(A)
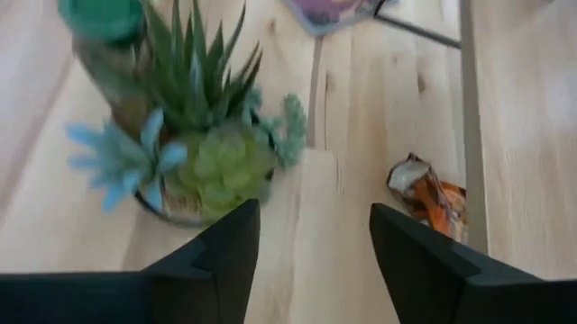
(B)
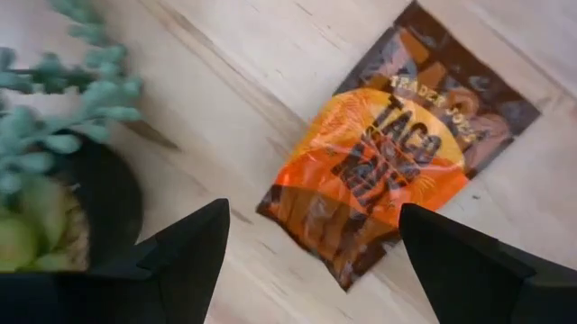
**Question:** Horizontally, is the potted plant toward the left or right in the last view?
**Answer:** left

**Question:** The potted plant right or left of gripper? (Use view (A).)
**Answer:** left

